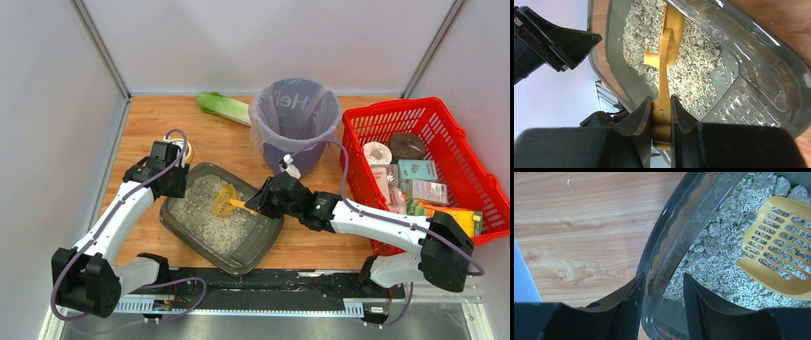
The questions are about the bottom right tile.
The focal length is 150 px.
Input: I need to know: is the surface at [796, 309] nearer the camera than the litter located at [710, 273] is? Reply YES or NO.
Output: YES.
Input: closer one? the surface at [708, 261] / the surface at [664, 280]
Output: The surface at [664, 280].
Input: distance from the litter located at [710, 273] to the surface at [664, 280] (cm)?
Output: ~12.6 cm.
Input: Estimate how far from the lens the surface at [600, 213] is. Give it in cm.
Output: ~23.5 cm.
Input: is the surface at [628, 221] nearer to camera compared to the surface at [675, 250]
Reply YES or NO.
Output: NO.
